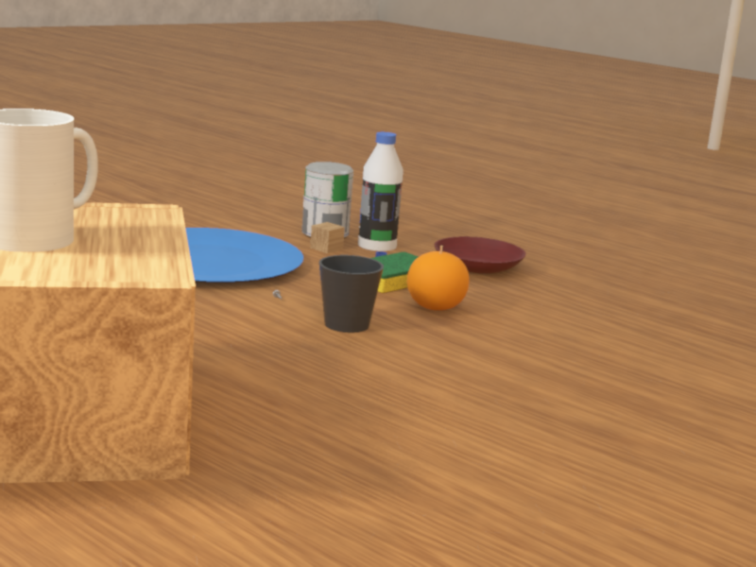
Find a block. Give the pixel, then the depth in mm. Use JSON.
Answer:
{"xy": [327, 237], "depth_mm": 1737}

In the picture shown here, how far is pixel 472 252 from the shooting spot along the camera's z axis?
177.7 cm

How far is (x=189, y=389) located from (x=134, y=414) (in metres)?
0.051

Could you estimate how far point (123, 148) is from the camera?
7.670 feet

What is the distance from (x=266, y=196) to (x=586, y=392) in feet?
2.986

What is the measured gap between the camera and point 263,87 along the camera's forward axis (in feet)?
10.702

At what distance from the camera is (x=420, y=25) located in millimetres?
5417

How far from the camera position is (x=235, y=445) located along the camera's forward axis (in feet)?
3.625

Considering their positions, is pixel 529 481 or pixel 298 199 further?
pixel 298 199

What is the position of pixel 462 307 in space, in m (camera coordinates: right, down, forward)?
(0.112, 0.032, 1.550)

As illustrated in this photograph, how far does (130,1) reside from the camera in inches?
177.08

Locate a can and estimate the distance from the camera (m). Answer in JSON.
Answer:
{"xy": [327, 196], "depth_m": 1.783}

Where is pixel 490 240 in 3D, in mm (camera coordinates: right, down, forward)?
(172, -66, 1785)

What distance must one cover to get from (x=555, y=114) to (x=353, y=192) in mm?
1228

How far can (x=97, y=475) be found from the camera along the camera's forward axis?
1.016 m

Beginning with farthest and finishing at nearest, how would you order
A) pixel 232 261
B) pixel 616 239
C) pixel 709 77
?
1. pixel 709 77
2. pixel 616 239
3. pixel 232 261

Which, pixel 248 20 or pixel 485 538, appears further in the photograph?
pixel 248 20

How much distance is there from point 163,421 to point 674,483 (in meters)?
0.478

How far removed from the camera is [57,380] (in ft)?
3.221
